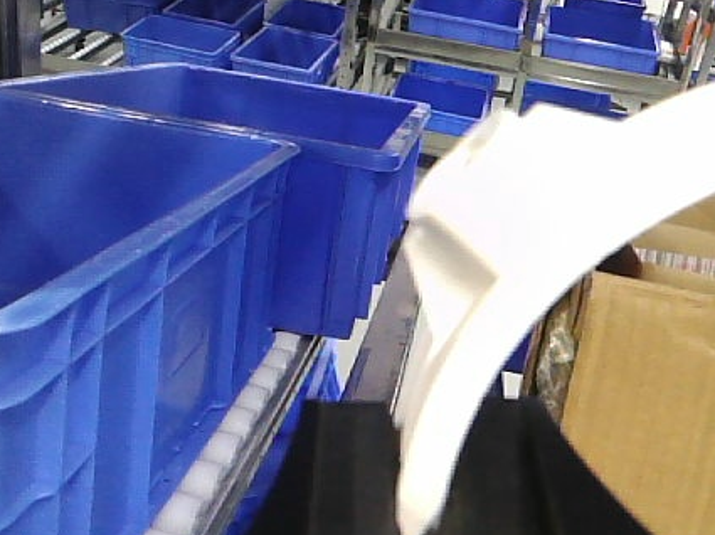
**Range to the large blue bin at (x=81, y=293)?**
Approximately 31.3 cm.

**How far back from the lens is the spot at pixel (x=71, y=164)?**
I'd estimate 67.5 cm.

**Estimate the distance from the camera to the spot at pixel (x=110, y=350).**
Estimated at 36.1 cm.

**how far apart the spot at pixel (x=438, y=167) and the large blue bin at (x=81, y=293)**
Estimated: 22.8 cm.

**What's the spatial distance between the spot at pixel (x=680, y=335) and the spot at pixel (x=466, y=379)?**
Around 27.9 cm.

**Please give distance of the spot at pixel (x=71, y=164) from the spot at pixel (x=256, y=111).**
About 33.0 cm.

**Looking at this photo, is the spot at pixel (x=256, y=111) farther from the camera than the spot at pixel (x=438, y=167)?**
yes

